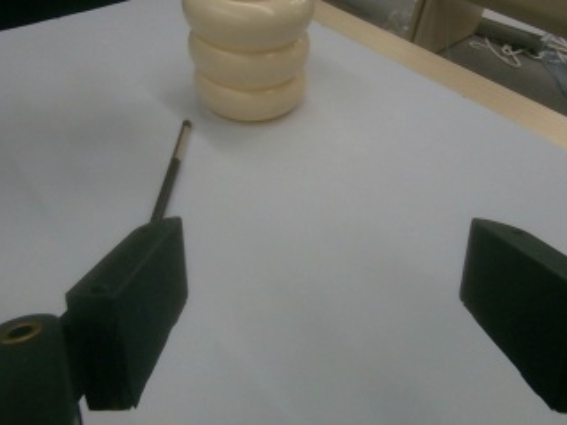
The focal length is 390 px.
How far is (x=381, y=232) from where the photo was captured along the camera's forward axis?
0.27 metres

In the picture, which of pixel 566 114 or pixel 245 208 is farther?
pixel 566 114

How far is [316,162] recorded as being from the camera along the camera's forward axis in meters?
0.32

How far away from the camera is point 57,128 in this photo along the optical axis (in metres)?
0.32

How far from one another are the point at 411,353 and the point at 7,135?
34.4 cm

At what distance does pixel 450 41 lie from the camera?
1842 mm

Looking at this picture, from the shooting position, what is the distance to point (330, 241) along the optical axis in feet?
0.86

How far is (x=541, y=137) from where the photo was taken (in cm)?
35.3

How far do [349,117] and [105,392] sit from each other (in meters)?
0.33

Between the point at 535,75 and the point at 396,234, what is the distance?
76.46 inches

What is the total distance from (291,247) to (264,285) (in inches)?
1.36

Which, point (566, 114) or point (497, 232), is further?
point (566, 114)

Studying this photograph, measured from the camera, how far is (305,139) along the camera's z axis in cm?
33.3

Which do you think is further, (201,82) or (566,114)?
(566,114)

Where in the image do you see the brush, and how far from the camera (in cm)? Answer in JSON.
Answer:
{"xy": [169, 183], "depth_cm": 28.5}

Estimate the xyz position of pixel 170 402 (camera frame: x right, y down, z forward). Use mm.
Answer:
(-56, 96, 193)

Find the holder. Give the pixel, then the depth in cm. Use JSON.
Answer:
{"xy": [248, 55], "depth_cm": 29.4}

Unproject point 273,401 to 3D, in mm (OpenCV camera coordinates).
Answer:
(-5, 97, 197)

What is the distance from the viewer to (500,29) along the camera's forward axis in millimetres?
1921
